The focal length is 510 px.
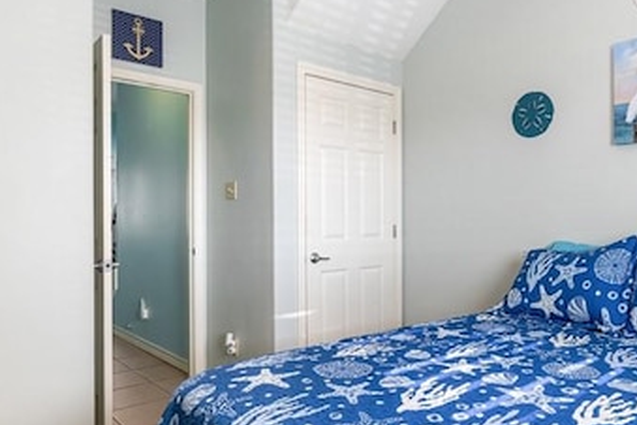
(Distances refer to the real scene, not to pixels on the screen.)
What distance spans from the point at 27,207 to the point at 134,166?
2717 mm

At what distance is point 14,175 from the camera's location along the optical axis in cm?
221

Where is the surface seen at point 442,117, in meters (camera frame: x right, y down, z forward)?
(0.84, -0.63, 3.30)

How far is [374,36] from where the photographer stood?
11.0ft

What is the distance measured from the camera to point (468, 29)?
313 centimetres

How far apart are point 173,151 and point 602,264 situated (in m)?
3.24

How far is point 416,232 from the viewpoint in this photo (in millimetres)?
3473

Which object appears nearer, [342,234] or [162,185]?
[342,234]

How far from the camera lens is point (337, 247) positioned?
327cm

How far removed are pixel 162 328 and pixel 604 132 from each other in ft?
11.6

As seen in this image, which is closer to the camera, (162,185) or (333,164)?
(333,164)

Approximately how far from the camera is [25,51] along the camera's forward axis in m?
2.25

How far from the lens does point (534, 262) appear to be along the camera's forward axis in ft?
7.41

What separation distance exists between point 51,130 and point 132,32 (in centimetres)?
129

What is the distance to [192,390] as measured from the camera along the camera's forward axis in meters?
1.44

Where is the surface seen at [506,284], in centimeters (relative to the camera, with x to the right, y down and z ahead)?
(111, 42, 285)

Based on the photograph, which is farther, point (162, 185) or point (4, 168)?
point (162, 185)

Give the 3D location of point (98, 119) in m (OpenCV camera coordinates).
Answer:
(-1.01, -0.44, 2.58)

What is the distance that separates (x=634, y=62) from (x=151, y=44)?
280cm

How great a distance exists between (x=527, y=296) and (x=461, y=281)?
0.99 meters

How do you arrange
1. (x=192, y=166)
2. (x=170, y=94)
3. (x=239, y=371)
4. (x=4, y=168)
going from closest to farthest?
(x=239, y=371) < (x=4, y=168) < (x=192, y=166) < (x=170, y=94)

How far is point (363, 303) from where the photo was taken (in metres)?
3.39

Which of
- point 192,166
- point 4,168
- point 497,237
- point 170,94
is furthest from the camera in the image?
point 170,94
